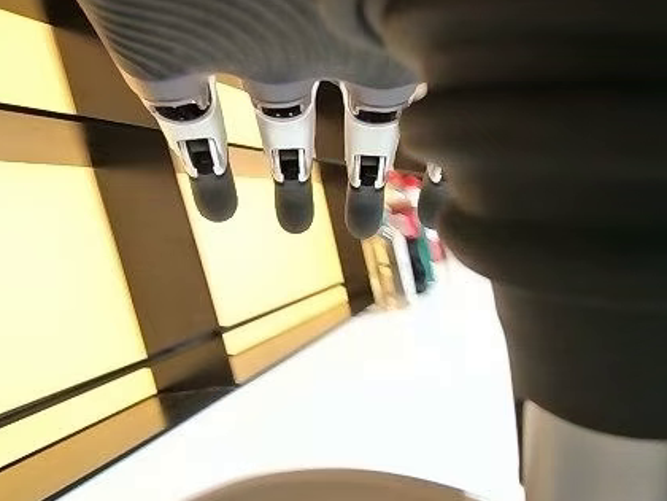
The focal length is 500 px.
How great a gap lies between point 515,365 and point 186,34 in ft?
0.250

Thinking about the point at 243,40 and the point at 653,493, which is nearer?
the point at 653,493

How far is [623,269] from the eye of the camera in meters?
0.055

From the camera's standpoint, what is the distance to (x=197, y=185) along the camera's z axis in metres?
0.175

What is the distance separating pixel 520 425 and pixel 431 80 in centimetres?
5.3

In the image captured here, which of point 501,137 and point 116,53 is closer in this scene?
point 501,137

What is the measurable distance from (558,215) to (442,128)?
0.017 m

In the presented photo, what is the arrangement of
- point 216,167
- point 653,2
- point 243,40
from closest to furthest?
point 653,2, point 243,40, point 216,167

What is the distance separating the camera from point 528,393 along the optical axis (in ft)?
0.233

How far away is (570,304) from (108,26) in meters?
0.087

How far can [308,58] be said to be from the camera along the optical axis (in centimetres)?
9.4

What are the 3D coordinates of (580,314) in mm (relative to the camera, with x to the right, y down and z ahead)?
(30, 8, 61)

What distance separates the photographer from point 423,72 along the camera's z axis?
66 millimetres

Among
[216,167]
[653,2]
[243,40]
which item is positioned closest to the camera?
[653,2]

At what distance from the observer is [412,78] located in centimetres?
11.6

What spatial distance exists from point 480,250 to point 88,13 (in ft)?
0.255

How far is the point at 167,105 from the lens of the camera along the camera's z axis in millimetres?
133

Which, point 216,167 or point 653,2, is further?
point 216,167

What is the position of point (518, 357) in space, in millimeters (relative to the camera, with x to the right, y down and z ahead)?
(27, 15, 71)

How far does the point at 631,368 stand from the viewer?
60 mm

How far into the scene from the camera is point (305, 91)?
0.155 metres

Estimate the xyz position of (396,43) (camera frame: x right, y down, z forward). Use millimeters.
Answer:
(8, -26, 67)
